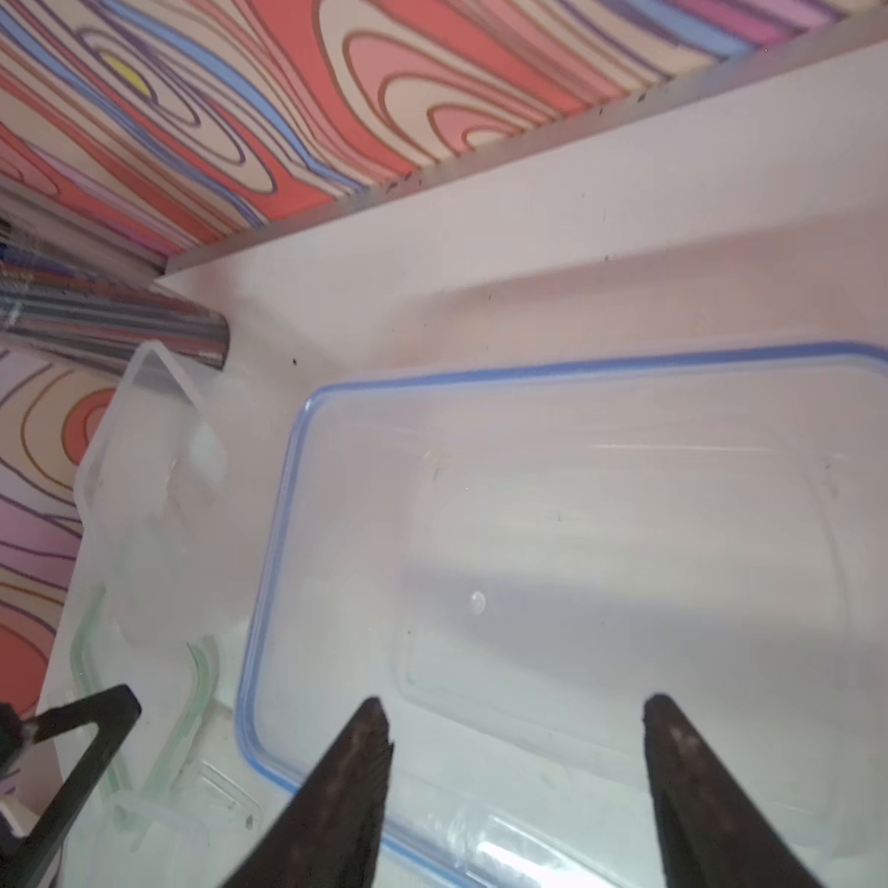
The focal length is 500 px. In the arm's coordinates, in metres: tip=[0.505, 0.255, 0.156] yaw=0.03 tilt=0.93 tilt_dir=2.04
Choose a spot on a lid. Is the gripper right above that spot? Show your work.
Lid: at (558, 541)
Spot straight below the gripper: (676, 680)
Offset right in the picture ≈ -0.050 m
Offset up in the picture ≈ 0.058 m
Picture right, in the arm's axes = (cos(yaw), sin(yaw)) = (cos(0.03), sin(0.03)) = (1.000, 0.030)
Picture up, in the arm's axes = (-sin(yaw), cos(yaw)) = (-0.030, 1.000)
Move = offset right × picture right + offset up × picture up = -0.050 × (1.000, 0.030) + 0.058 × (-0.030, 1.000) = (-0.052, 0.057) m
Goal = tip + move = (0.505, 0.255) + (-0.052, 0.057) = (0.453, 0.312) m
Length of the move = √((-0.052)² + 0.057²) = 0.077 m
Lined up (within 0.02 m)? 0.077 ≥ 0.02, so no
